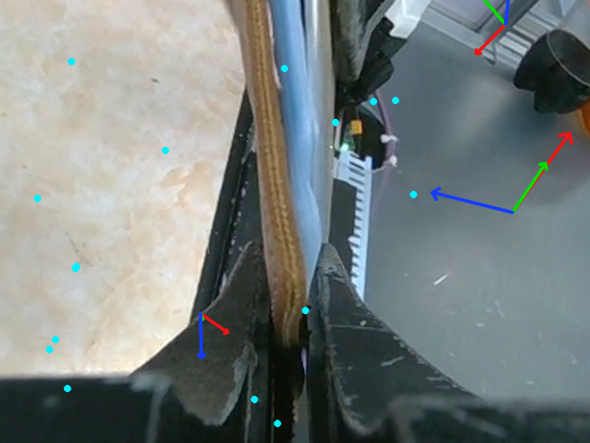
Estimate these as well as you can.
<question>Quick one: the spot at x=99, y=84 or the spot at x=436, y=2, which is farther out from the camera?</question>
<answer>the spot at x=436, y=2</answer>
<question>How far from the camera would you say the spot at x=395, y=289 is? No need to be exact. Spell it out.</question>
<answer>sixty-four centimetres</answer>
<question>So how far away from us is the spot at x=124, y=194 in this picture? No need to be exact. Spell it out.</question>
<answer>fifty-five centimetres</answer>
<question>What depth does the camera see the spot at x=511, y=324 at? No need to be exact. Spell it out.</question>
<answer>sixty-eight centimetres</answer>
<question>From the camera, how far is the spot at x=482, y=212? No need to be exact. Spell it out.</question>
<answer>seventy-five centimetres</answer>
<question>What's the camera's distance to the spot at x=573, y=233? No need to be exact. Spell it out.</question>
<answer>eighty-one centimetres</answer>
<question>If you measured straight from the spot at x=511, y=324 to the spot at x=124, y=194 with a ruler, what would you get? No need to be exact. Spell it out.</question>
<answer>thirty-nine centimetres</answer>
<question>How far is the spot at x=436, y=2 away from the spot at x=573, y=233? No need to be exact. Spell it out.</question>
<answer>thirty-six centimetres</answer>
